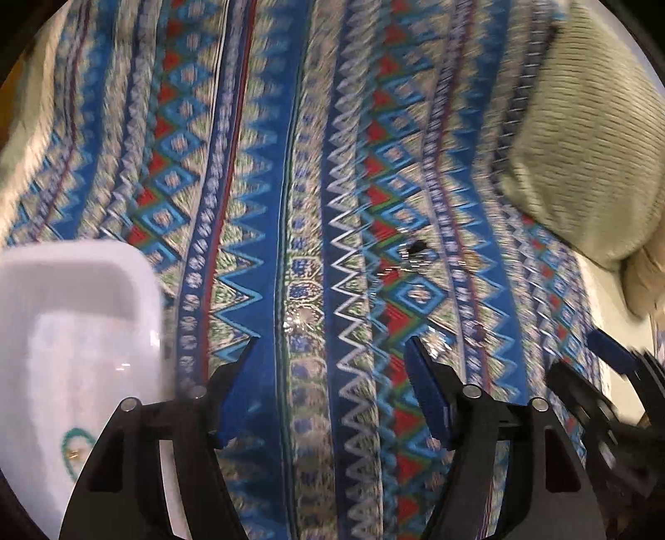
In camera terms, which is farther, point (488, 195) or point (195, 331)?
point (488, 195)

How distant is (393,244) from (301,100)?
15.2cm

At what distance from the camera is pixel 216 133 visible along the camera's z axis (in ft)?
0.612

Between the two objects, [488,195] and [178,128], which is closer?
[178,128]

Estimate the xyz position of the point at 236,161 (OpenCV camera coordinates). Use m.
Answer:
(-0.083, -0.100, 0.197)

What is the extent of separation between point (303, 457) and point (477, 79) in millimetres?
370

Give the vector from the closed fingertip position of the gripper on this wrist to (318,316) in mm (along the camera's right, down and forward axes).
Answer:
(-8, -8, 37)

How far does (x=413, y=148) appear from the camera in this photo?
23.1cm

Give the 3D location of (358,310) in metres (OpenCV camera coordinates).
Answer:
(0.019, 0.024, 0.173)

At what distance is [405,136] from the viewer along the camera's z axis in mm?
223

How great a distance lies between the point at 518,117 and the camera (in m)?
0.204

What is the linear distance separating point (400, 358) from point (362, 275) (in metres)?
0.064

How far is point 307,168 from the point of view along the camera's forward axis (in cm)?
21.3

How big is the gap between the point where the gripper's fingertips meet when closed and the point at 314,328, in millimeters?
35

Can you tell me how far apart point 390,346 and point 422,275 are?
0.063 metres

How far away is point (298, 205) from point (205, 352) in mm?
131

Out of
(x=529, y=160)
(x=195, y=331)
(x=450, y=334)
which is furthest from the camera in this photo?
(x=529, y=160)

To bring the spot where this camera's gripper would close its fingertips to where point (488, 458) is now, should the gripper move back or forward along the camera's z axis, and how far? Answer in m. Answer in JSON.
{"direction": "back", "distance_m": 0.087}

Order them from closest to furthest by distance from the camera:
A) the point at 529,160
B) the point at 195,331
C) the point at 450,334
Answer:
the point at 195,331 → the point at 450,334 → the point at 529,160

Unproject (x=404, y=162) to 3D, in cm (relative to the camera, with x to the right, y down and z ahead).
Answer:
(7.4, -11.5, 23.4)

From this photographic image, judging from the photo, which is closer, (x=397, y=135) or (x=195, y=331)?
(x=195, y=331)

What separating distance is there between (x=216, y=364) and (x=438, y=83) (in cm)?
31.2

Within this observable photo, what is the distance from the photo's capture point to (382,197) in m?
0.215

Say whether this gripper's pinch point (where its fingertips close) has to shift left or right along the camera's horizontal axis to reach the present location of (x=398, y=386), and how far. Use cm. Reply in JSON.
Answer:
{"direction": "right", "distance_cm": 4.5}

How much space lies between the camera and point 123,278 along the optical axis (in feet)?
0.320

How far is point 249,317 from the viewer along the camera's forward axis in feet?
0.527

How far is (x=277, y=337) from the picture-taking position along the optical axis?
6.23 inches
